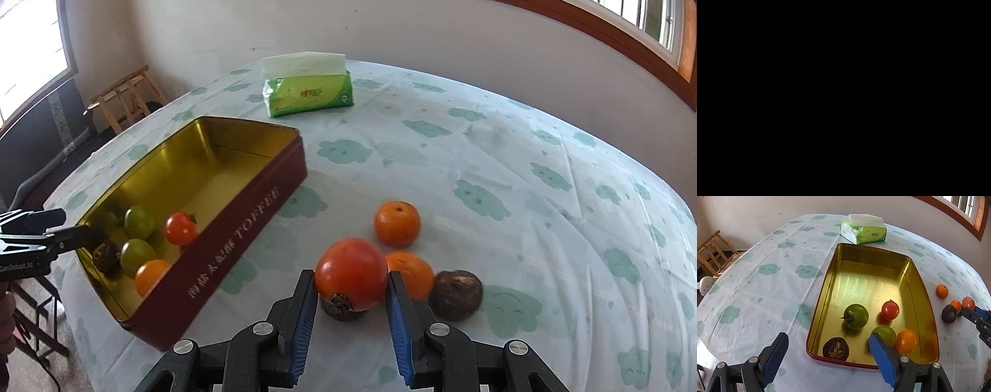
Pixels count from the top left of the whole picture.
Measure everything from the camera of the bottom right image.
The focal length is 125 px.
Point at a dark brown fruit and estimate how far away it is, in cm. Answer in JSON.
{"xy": [836, 348], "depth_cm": 14.6}
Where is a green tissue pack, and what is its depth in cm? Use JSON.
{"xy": [863, 232], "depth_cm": 31.8}
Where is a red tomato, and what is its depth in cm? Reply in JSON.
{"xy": [890, 310], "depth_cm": 17.7}
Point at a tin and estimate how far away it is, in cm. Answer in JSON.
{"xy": [870, 252], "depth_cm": 25.5}
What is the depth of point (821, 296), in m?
0.17
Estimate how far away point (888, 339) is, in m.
0.14
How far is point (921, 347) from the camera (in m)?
0.15
